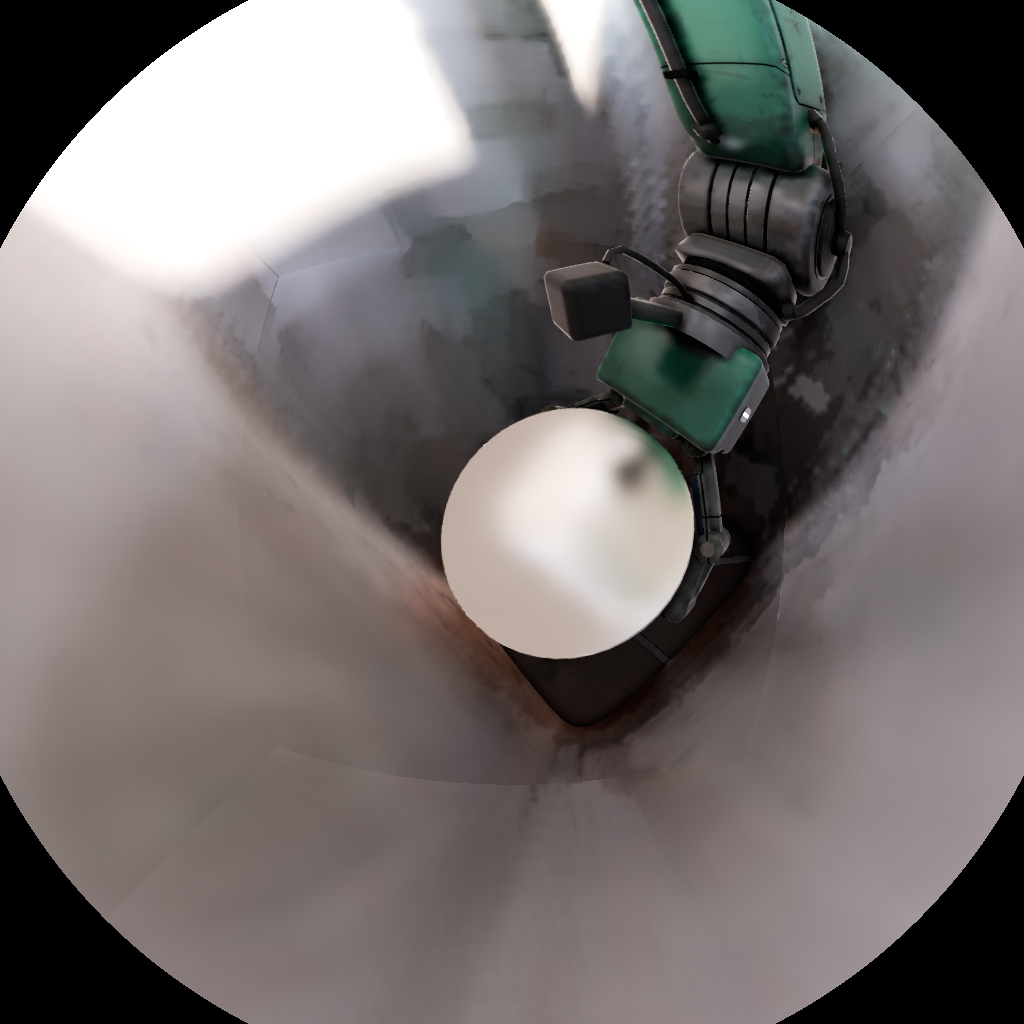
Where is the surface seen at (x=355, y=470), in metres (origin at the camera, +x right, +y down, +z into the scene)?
(-0.097, -0.026, 0.198)

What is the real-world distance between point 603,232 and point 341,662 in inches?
11.14

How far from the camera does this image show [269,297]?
0.107 metres

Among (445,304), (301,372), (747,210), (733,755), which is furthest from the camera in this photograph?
(445,304)

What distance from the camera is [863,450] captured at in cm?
14.1

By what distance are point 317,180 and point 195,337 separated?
0.276 ft

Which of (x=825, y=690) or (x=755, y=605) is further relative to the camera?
(x=755, y=605)

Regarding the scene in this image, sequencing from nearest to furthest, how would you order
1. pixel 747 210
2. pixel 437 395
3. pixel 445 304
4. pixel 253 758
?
pixel 253 758 < pixel 747 210 < pixel 445 304 < pixel 437 395

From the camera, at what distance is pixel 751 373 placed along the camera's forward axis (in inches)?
4.34

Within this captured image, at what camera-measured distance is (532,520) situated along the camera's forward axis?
170 millimetres

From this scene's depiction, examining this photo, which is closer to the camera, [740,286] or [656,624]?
[740,286]

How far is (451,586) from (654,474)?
0.379 feet

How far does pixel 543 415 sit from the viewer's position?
0.617 feet

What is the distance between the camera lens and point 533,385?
25.7cm

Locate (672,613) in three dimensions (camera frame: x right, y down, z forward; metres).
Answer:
(0.085, 0.054, 0.165)

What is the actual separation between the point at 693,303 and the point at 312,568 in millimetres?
179

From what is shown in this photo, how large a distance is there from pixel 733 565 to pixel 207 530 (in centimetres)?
42.9

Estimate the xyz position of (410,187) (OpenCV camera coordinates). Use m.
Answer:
(-0.048, -0.154, 0.109)

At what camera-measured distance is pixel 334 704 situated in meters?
0.058

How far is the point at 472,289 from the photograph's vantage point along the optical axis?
0.171 m

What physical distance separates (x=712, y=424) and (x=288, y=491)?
0.567 ft

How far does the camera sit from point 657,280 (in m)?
0.230
